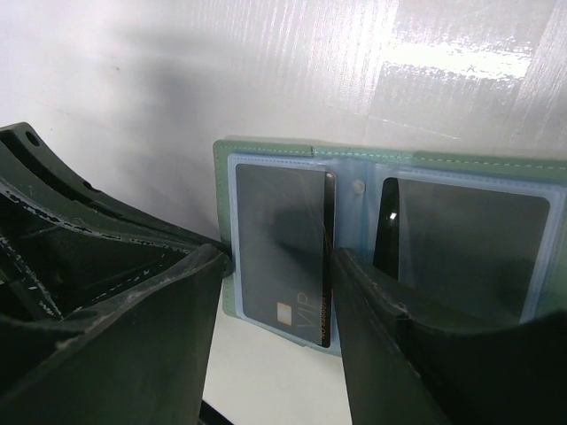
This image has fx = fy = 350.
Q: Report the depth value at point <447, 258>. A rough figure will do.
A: 13 centimetres.
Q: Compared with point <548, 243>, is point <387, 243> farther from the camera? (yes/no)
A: Yes.
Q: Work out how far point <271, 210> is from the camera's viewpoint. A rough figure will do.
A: 17 centimetres.
